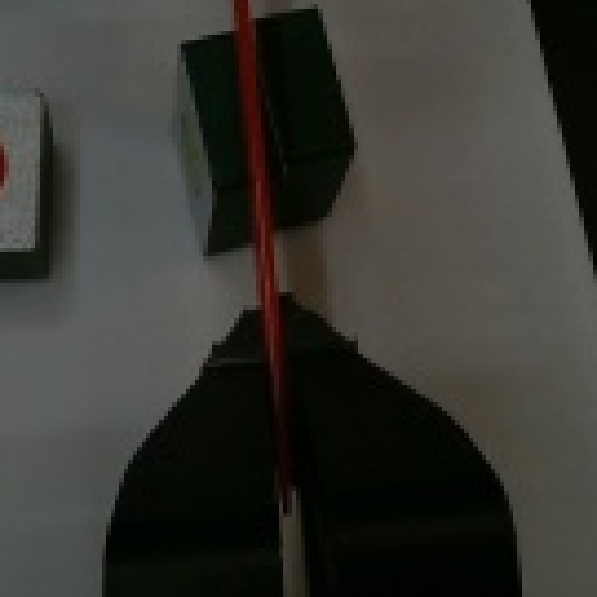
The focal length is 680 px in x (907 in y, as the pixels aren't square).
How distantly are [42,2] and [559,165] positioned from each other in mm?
185

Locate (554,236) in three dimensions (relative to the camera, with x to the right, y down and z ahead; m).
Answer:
(0.087, -0.016, 0.235)

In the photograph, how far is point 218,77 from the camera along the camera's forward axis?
6.90 inches

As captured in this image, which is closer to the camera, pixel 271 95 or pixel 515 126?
pixel 271 95

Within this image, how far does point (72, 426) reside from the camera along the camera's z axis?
0.19 metres

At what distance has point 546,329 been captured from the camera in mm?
226

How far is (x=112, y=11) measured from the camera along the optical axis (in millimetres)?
222

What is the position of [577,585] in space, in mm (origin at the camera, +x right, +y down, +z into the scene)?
(79, 61, 204)

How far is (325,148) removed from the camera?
176mm

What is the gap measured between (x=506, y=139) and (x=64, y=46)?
0.15 metres

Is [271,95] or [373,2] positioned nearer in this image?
[271,95]

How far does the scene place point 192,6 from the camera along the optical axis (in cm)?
22.5

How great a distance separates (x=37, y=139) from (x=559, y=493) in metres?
0.17

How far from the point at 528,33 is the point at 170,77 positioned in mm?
136

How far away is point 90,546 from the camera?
0.597 ft

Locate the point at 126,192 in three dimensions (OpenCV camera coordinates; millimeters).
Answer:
(-53, -25, 207)

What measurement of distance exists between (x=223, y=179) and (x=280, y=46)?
0.108ft

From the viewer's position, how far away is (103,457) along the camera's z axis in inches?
7.39

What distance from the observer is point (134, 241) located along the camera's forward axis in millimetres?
203

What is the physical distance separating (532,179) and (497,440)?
0.236 feet
